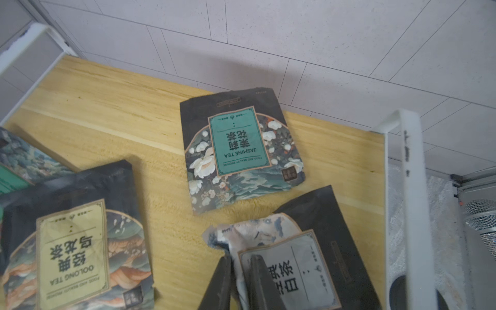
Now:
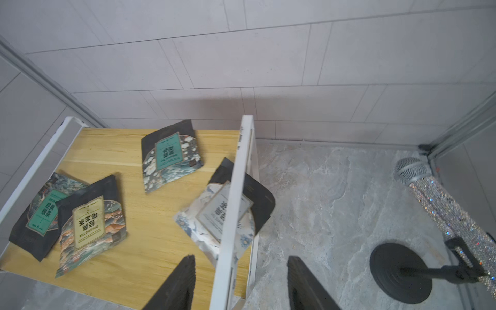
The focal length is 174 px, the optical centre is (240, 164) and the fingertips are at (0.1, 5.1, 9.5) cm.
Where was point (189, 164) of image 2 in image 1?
[283, 175]
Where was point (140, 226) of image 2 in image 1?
[183, 282]
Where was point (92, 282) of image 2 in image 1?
out of view
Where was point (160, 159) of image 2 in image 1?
[223, 152]
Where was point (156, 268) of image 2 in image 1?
out of view
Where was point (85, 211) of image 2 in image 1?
[65, 227]
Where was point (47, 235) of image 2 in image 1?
out of view
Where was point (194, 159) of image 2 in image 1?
[293, 168]
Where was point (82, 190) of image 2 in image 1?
[61, 180]
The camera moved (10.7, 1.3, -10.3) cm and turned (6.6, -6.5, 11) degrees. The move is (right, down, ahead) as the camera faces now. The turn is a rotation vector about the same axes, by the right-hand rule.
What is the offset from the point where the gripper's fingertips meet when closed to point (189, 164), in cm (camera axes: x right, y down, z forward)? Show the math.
In image 1: (283, 175)
Lens distortion: small
With the camera's turn undone = (283, 175) rotated by (-6.6, 6.5, -11) degrees = (309, 185)
Shift in x = 309 - 189 = 120 px
Pixels from centre = 309 - 240 = 69 px
Depth = (focal length * move right - pixels from centre * move ahead) / shift = (174 * 10.7 - 69 * (-10.3)) / 120 = (1861.8 - (-710.7)) / 120 = 2572.5 / 120 = 21.4 cm
Right of the camera = (x - centre x) * depth / focal length = (189 - 240) * 21.4 / 174 = -6.3 cm
Down from the camera = (y - centre y) * depth / focal length = (164 - 164) * 21.4 / 174 = 0.0 cm
Offset = (right, down, depth) - fingertips = (-6.3, 0.0, 21.4) - (0.1, 5.1, 9.5) = (-6.4, -5.1, 11.9) cm
If I closed now, would that point be between the fingertips? no
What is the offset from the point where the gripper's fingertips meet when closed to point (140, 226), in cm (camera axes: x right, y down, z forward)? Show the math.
In image 1: (183, 282)
Lens distortion: small
With the camera's turn undone = (183, 282) rotated by (-6.6, 6.5, -11) degrees = (227, 318)
Shift in y = 318 - 226 = 92 px
Pixels from centre = 318 - 164 = 154 px
Depth = (focal length * move down - pixels from centre * move ahead) / shift = (174 * 1.3 - 154 * (-10.3)) / 92 = (226.2 - (-1586.2)) / 92 = 1812.4 / 92 = 19.7 cm
Right of the camera ~ -11.2 cm
Down from the camera ~ 6.6 cm
Offset = (right, down, depth) - fingertips = (-11.2, 6.6, 19.7) - (0.1, 5.1, 9.5) = (-11.3, 1.5, 10.2) cm
If I closed now, would that point be between the fingertips? no
